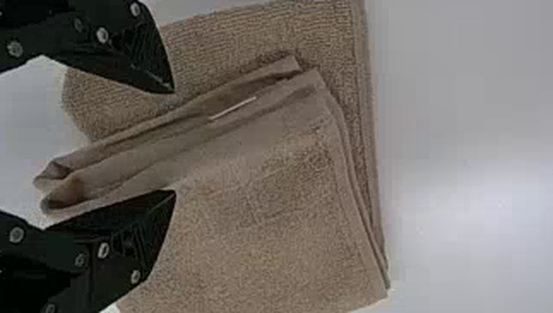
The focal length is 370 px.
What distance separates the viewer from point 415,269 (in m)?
0.305

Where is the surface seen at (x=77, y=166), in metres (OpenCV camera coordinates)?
(-0.116, 0.006, 0.227)

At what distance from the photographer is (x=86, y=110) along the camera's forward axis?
0.226 metres

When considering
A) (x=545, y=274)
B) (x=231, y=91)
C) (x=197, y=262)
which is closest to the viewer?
(x=231, y=91)

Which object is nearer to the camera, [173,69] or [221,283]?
[173,69]

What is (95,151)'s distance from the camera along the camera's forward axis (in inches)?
8.98

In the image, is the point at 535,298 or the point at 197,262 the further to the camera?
the point at 535,298

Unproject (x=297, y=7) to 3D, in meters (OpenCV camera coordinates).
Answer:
(0.012, -0.086, 0.209)

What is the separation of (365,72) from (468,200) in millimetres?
141

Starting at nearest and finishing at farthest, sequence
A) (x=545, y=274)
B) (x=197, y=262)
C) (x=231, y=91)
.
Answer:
(x=231, y=91) → (x=197, y=262) → (x=545, y=274)

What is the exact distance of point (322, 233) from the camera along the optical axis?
0.256m

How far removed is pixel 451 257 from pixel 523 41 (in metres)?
0.177

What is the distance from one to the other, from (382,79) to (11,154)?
242 mm

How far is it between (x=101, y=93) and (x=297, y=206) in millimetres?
137

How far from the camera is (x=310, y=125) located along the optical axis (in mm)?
221

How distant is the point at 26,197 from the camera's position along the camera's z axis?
0.257 m

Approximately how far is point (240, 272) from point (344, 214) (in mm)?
82

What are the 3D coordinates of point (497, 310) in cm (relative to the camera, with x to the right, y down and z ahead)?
(20.3, 14.2, 33.1)

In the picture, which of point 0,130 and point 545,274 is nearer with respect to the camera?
point 0,130

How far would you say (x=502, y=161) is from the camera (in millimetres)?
271

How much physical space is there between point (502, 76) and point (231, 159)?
19.4 cm

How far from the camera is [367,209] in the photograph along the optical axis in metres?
0.258

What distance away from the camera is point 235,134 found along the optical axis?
0.729ft
